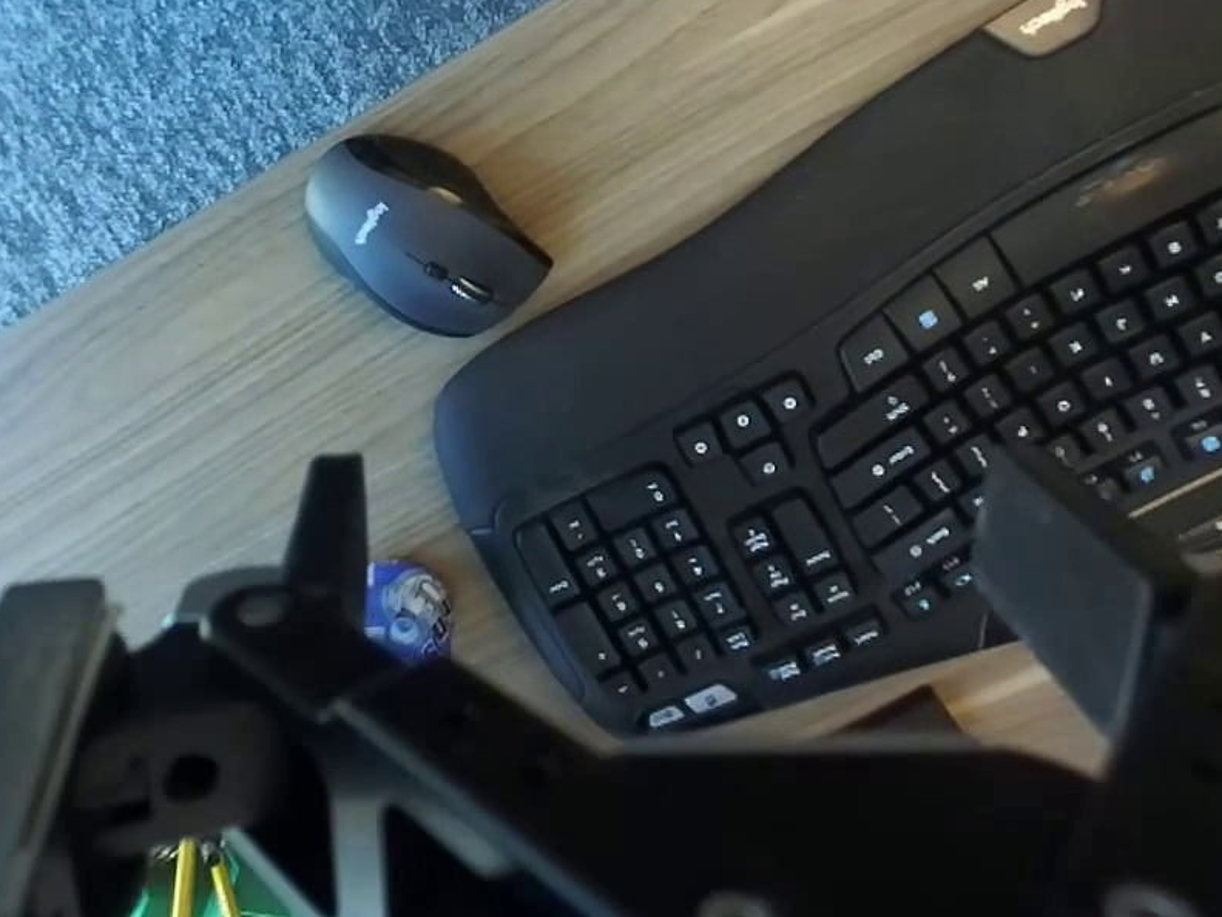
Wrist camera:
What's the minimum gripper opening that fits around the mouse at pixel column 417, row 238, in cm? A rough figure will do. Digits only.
7
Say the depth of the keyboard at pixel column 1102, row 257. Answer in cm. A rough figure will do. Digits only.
44
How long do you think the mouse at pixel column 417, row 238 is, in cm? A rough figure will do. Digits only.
10
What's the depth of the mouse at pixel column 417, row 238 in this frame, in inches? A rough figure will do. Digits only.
18
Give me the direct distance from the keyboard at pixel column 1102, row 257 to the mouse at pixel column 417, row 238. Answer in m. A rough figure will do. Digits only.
0.27
